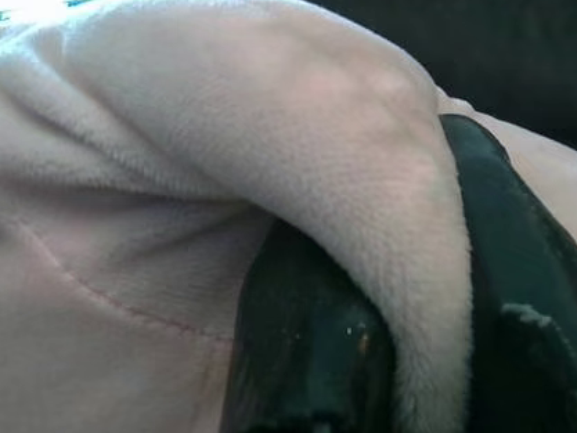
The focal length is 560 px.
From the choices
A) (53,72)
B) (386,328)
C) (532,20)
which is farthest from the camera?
(532,20)

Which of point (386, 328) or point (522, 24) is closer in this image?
point (386, 328)

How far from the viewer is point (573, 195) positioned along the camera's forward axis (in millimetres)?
95

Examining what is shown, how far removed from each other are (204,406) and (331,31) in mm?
57

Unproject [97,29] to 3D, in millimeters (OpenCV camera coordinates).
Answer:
(-25, -24, 72)

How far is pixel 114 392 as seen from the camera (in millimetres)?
86

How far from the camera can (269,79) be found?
60mm

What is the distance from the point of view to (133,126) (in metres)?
0.069

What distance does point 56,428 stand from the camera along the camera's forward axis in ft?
0.287

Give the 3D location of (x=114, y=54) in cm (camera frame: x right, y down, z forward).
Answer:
(-2.2, -2.0, 6.9)

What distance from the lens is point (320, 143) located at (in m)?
0.057

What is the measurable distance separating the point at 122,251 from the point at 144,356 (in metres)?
0.016

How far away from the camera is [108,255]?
8.1 centimetres

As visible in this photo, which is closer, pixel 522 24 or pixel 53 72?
pixel 53 72

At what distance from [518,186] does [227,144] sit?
3.4 centimetres

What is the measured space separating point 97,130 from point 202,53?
0.018 m

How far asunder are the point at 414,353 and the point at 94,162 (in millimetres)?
46

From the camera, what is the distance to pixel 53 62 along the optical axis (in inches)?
2.99

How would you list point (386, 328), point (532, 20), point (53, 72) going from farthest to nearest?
point (532, 20), point (53, 72), point (386, 328)

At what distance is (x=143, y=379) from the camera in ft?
0.280

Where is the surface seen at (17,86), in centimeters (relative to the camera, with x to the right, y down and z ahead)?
(-3.7, -1.8, 7.8)

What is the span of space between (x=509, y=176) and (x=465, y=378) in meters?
0.025
